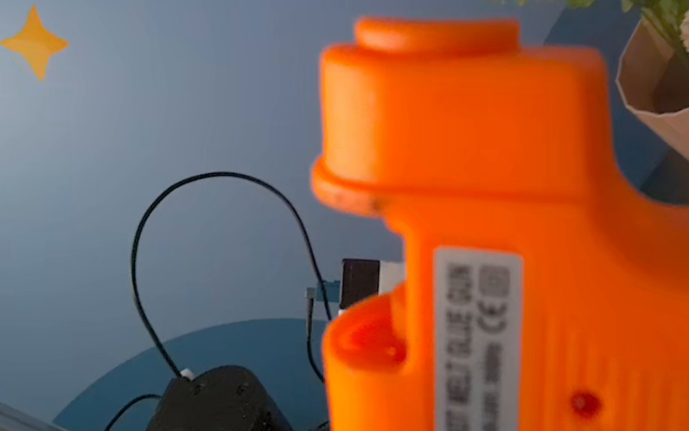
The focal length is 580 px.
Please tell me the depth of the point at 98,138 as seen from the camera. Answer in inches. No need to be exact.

The camera is 27 inches from the point at 98,138.

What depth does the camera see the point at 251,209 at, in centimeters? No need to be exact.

It's about 72 centimeters away.

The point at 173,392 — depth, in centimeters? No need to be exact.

Approximately 35 centimeters.

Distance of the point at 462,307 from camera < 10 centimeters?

Yes

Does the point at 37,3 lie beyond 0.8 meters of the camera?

No

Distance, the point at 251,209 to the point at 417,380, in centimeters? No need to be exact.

About 66 centimeters apart.

